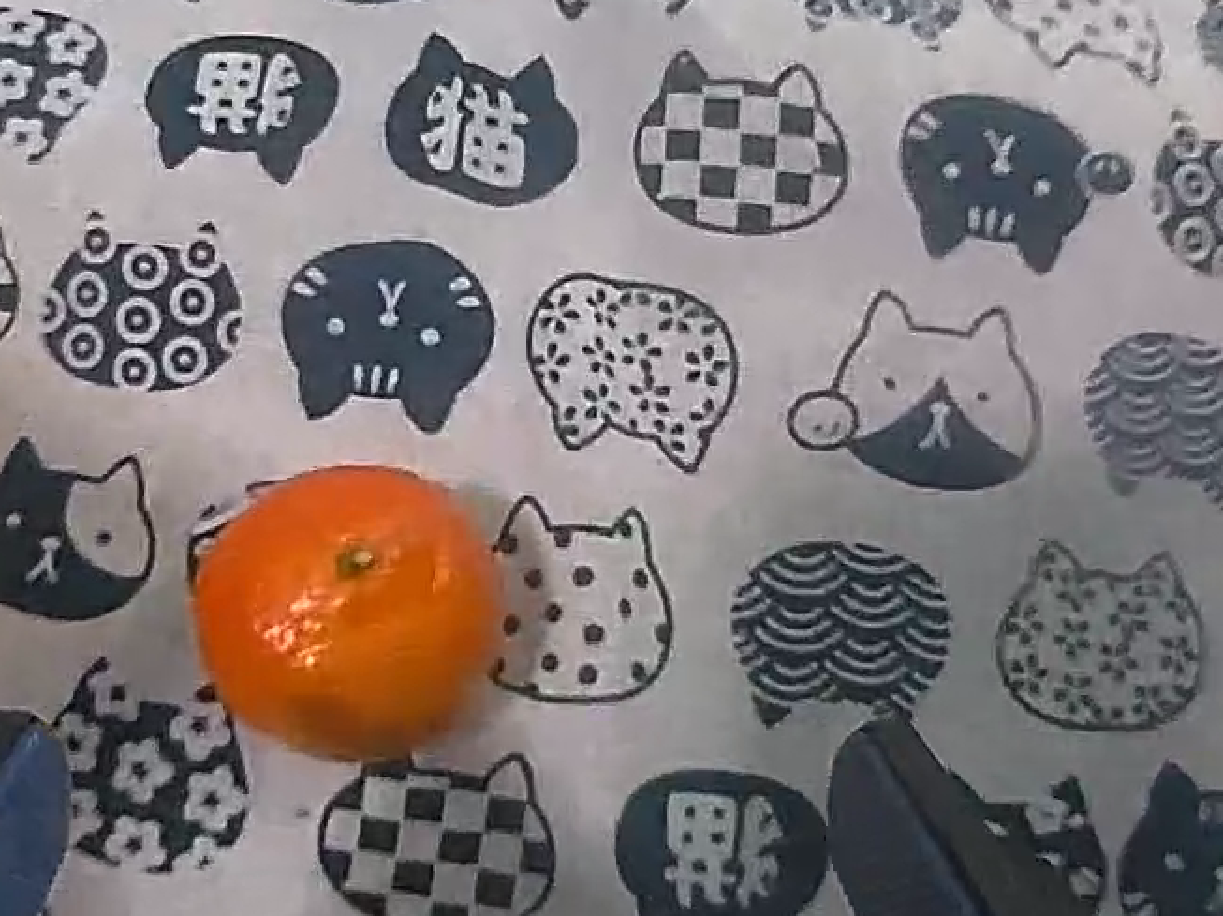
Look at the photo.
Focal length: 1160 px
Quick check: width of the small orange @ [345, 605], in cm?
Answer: 4.6 centimetres
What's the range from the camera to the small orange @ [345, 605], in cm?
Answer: 16.4 centimetres
